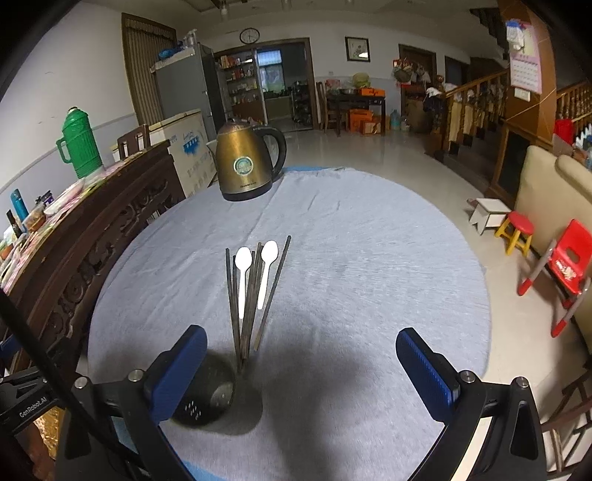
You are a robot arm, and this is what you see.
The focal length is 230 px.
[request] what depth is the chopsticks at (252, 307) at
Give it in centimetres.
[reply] The range from the camera to the chopsticks at (252, 307) is 33.4 centimetres.
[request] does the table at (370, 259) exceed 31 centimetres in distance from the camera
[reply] Yes.
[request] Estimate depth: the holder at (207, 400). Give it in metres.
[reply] The estimated depth of the holder at (207, 400) from the camera is 0.225 metres.
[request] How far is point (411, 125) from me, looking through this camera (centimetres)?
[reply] The camera sees point (411, 125) at a depth of 364.6 centimetres.
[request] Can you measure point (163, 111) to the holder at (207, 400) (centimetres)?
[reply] Measured point to point, point (163, 111) and the holder at (207, 400) are 319.4 centimetres apart.
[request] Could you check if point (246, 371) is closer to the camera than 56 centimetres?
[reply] Yes.
